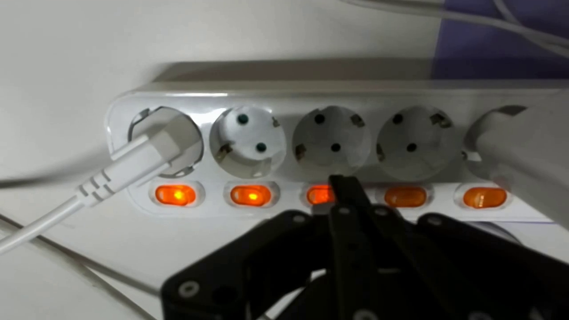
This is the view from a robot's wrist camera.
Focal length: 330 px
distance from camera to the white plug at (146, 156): 149 mm
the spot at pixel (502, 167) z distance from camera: 137 mm
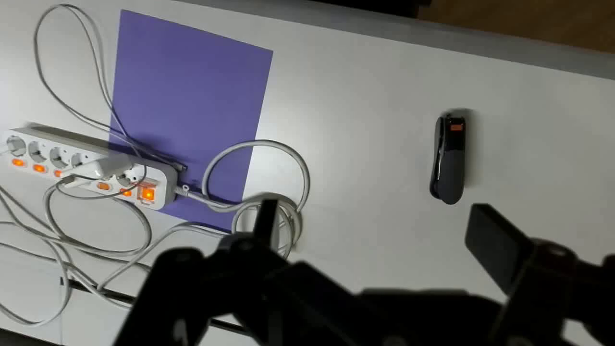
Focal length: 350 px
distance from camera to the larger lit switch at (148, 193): 604 mm
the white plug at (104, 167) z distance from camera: 525 mm
